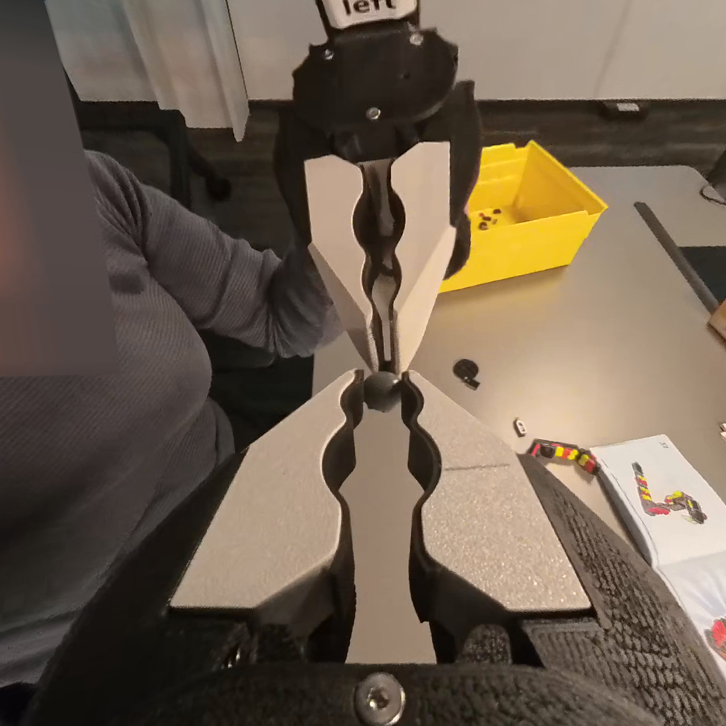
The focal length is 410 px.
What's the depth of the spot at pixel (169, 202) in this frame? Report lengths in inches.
around 16.1 in
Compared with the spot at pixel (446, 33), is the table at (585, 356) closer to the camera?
yes
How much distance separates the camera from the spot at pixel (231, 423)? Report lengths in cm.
around 55.7 cm
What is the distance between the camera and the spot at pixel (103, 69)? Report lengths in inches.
around 103.1 in
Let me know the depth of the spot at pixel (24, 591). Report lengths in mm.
around 278 mm
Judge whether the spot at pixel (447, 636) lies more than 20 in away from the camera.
no
